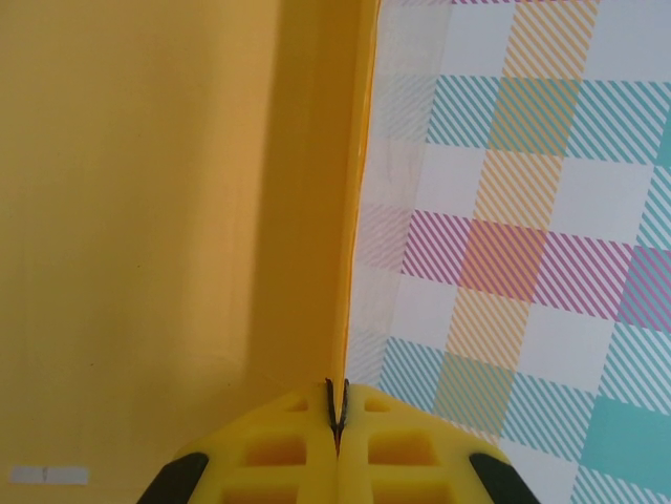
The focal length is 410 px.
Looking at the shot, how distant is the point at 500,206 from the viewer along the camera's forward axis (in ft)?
1.659

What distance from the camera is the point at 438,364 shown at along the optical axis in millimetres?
543

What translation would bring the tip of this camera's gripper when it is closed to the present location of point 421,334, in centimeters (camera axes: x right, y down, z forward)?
(12.1, 7.3, 45.7)

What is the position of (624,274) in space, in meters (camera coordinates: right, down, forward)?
(0.329, 0.024, 0.457)

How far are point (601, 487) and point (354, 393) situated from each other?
55.5 cm

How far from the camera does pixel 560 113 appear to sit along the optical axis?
0.477 metres

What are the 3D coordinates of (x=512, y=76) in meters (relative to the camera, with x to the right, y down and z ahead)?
(0.220, -0.215, 0.496)

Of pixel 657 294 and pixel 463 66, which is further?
pixel 463 66

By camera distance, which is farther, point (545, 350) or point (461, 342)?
point (461, 342)

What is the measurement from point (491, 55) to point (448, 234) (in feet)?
0.744

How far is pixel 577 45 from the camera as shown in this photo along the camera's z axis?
46.8cm

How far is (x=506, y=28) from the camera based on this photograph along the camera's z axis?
0.496 meters

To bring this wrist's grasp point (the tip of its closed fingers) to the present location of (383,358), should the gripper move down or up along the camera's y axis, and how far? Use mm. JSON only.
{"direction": "down", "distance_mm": 108}

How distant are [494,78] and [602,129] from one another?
0.449ft

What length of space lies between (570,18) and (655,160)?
0.188 metres

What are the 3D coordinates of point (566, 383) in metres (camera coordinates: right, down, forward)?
(0.280, 0.154, 0.484)

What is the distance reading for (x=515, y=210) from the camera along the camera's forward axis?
1.638ft

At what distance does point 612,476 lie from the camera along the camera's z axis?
0.469 metres

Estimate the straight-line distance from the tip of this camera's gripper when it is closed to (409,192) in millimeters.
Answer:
448

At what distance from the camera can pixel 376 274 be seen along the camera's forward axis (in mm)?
461

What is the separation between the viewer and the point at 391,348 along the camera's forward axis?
0.567 meters

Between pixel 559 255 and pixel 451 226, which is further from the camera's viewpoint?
pixel 451 226

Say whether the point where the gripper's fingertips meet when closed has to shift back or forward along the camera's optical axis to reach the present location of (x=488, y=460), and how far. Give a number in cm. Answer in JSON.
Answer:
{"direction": "back", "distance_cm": 3.3}

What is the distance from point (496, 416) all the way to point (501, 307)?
5.47 inches

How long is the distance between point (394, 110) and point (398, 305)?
10.35 inches
